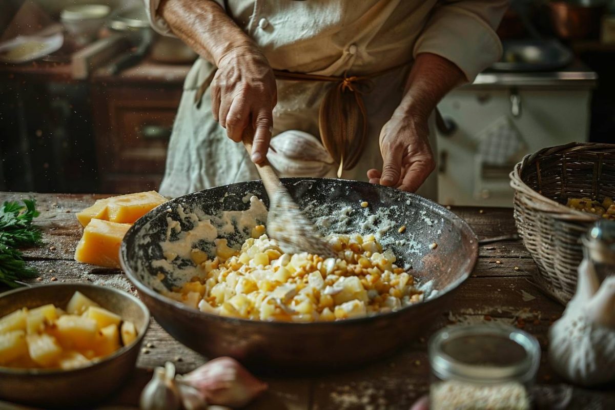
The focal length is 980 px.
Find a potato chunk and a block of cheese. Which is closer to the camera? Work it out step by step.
Potato chunk: pixel (76, 331), depth ≈ 94.1 cm
Block of cheese: pixel (122, 207), depth ≈ 122.8 cm
Depths: 94.1 < 122.8
Closer: potato chunk
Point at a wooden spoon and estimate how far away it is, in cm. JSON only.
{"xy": [287, 212], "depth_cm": 113.1}
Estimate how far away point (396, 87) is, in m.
1.457
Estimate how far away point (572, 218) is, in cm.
100.1
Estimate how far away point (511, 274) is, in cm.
117.1
